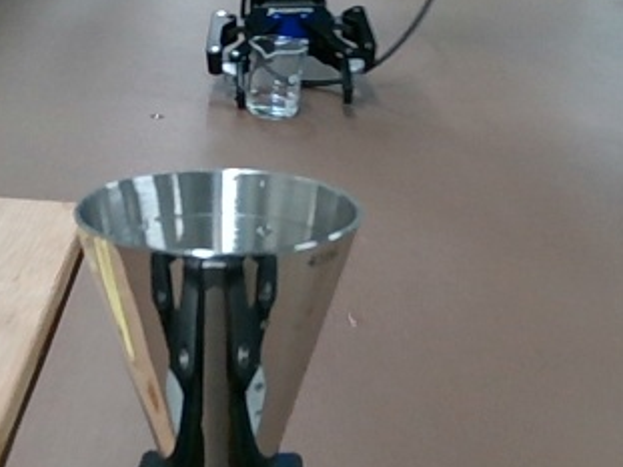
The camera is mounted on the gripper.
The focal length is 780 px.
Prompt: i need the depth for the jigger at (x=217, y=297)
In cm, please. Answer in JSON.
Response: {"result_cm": 10.9}

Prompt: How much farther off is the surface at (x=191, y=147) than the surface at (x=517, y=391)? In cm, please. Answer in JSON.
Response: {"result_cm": 20.4}

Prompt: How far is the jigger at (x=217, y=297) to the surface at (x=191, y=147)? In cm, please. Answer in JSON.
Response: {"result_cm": 49.1}

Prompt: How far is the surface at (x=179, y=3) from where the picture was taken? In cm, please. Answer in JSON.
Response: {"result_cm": 98.7}

